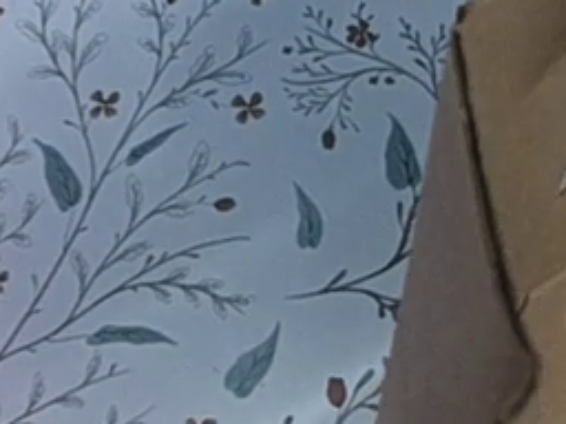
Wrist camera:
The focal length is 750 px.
**What's the distance to the surface at x=275, y=56 from the camera position? A rough figure will do.**
About 12 inches.

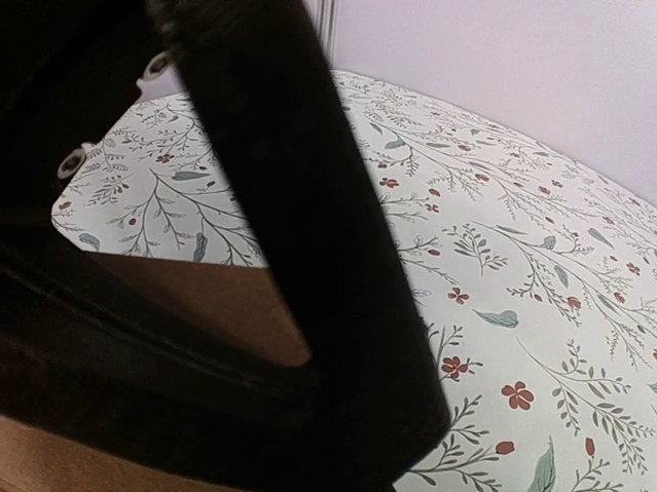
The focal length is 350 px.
**What's the distance to the surface at x=245, y=257 from the camera position? A rough figure will do.**
About 8 inches.

